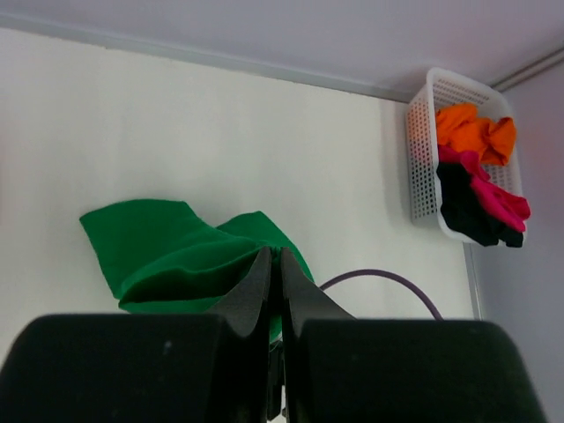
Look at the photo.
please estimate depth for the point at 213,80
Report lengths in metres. About 0.597 m from the camera.
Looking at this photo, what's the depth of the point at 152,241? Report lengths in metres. It's about 0.472 m away.
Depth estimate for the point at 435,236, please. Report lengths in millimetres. 744 mm, roughly.
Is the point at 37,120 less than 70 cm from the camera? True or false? True.
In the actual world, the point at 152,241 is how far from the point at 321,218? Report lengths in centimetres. About 29.7 cm apart.
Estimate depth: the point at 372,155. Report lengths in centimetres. Around 71.2 cm.
